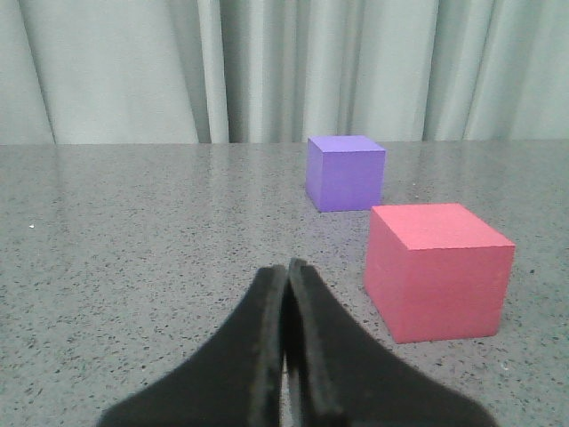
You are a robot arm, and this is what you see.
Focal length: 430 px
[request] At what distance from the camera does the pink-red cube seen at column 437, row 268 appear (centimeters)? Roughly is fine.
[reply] 23 cm
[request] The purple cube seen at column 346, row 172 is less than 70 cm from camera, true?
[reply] yes
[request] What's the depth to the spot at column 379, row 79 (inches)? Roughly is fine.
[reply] 26 in
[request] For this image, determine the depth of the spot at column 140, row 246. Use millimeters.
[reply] 340 mm
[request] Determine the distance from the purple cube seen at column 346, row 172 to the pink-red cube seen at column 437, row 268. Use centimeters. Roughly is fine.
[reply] 18 cm
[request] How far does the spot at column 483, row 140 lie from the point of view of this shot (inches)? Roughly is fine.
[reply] 27 in
